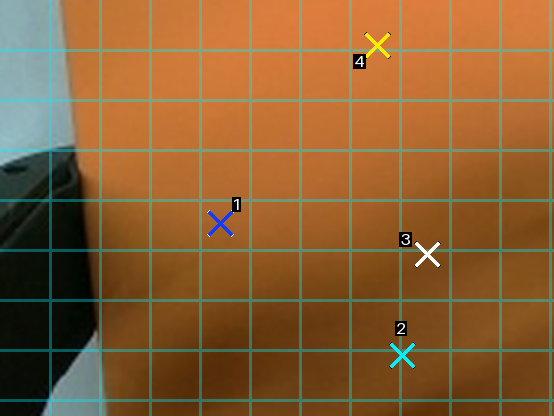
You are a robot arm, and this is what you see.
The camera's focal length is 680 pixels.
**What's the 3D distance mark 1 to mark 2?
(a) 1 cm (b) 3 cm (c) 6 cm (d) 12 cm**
(b)

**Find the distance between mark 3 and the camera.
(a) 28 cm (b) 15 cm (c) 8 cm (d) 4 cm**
(c)

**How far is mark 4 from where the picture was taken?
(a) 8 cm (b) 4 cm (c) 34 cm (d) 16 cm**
(a)

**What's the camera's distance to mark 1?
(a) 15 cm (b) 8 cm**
(b)

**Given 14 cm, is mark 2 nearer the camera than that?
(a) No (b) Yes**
(b)

